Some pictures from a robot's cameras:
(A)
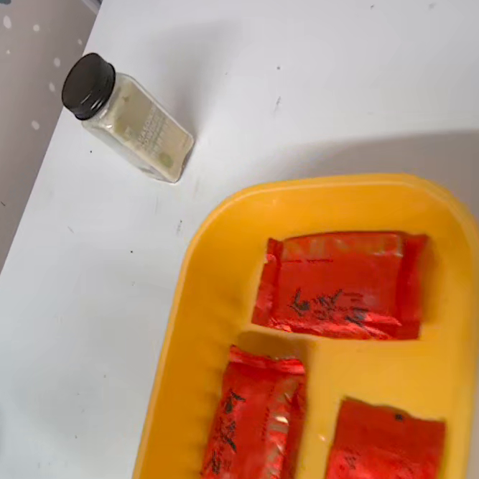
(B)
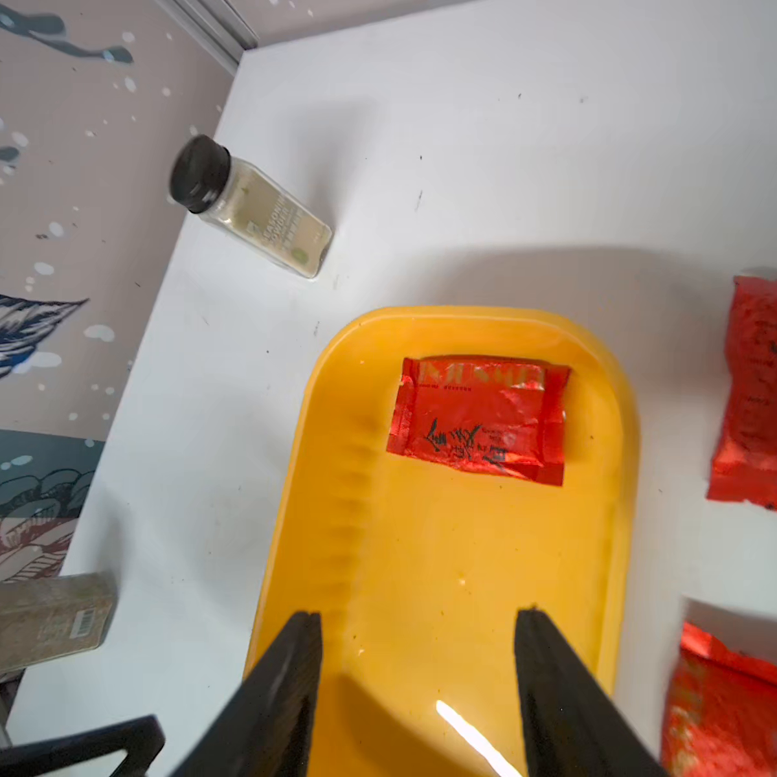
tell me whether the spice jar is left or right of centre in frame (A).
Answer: Left
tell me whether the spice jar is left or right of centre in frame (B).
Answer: Left
